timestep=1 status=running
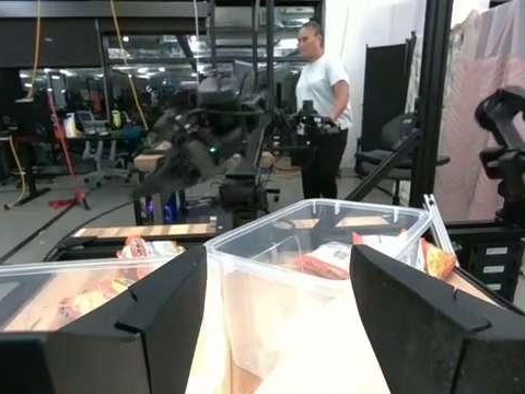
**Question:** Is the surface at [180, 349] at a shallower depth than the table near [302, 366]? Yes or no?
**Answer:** Yes.

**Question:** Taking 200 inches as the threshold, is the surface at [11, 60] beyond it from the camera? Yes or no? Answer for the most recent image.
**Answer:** No.

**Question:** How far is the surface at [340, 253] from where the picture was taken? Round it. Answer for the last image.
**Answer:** 21 inches.

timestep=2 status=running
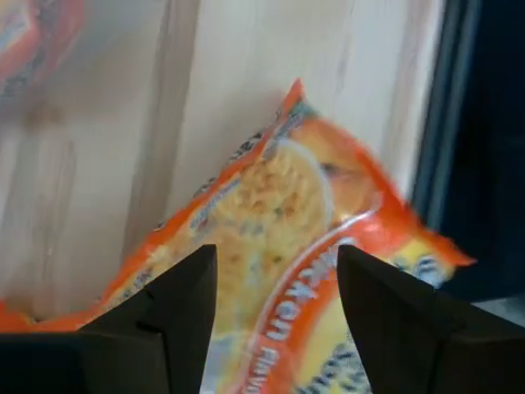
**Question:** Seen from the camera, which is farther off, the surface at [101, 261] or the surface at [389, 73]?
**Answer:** The surface at [389, 73].

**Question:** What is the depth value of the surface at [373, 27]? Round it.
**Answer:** 8 inches.

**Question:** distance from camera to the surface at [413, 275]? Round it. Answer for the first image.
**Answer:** 3 inches.

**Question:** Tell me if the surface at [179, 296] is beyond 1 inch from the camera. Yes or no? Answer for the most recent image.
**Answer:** Yes.

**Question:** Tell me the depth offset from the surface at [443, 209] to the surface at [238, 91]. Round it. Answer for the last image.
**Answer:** -2 inches.

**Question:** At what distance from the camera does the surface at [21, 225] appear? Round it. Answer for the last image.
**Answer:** 6 inches.

